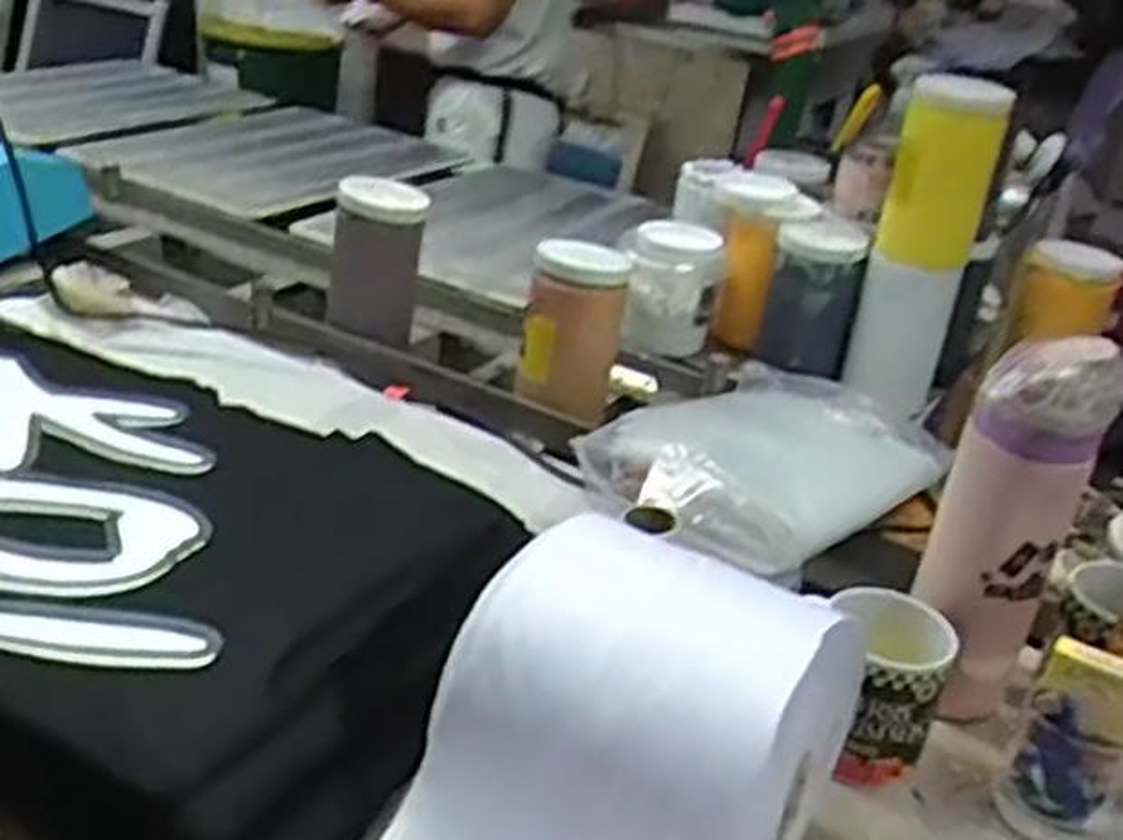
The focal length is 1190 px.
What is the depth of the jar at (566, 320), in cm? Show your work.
Edge pixels: (585, 241), (557, 411)
True size ≈ 16.9 cm
Apparent size = √((585 − 557)² + (411 − 241)²) = 172 px
Depth = focal length × true size / apparent size = 1190 × 16.9 / 172 = 116.9 cm
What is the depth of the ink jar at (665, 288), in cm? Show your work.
Edge pixels: (672, 219), (672, 358)
True size ≈ 15.6 cm
Apparent size = 358 − 219 = 139 px
Depth = focal length × true size / apparent size = 1190 × 15.6 / 139 = 133.6 cm
